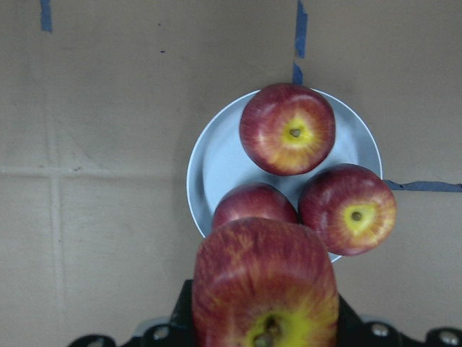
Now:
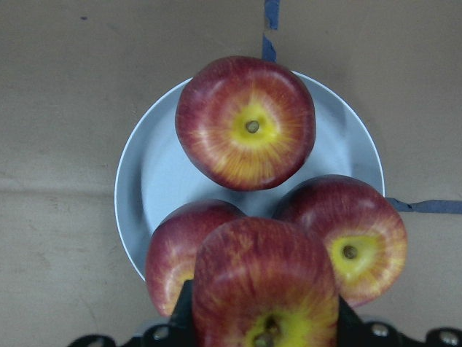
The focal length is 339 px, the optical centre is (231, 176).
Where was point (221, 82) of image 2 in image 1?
[276, 104]
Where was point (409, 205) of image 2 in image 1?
[401, 185]
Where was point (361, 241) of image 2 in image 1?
[364, 208]
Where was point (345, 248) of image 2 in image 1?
[353, 213]
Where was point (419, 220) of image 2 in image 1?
[408, 196]
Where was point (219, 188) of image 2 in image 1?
[263, 174]
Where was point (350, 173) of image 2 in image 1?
[357, 162]
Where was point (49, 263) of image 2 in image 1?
[133, 231]
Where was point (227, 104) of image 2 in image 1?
[280, 118]
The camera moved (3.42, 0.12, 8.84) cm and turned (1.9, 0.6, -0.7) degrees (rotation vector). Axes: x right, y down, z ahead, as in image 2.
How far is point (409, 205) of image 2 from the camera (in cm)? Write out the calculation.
Match in image 1: (401, 185)
Lens distortion: small
With the camera's turn undone = (401, 185) rotated by (-1.9, -0.6, 0.7) degrees = (397, 198)
Disparity in x = 397 - 409 = -12 px
Pixels from centre = 397 - 231 = 166 px
Depth = (focal length * move right - pixels from centre * move ahead) / disparity = (339 * 3.42 - 166 * 8.84) / (-12) = (1159.38 - 1467.44) / (-12) = -308.06 / (-12) = 25.7 cm
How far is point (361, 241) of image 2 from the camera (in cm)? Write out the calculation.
Match in image 1: (364, 208)
Lens distortion: small
With the camera's turn undone = (364, 208) rotated by (-1.9, -0.6, 0.7) degrees = (360, 221)
Disparity in y = 221 - 241 = -20 px
Pixels from centre = 221 - 176 = 45 px
Depth = (focal length * move down - pixels from centre * move ahead) / disparity = (339 * 0.12 - 45 * 8.84) / (-20) = (40.68 - 397.8) / (-20) = -357.12 / (-20) = 17.9 cm
